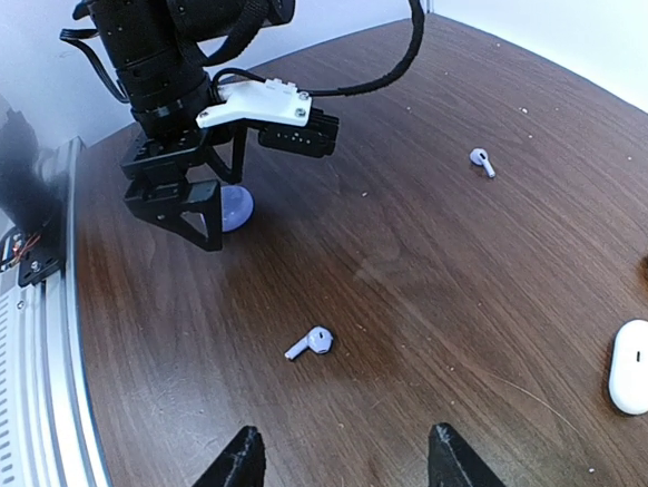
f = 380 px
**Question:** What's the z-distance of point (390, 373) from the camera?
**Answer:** Approx. 9.0 in

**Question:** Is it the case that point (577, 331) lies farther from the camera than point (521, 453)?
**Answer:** Yes

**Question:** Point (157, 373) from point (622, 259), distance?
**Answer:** Approx. 15.0 in

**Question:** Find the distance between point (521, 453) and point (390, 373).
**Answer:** Approx. 3.9 in

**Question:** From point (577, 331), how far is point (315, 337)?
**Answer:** Approx. 7.3 in

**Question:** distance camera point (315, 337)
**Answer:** Approx. 9.6 in

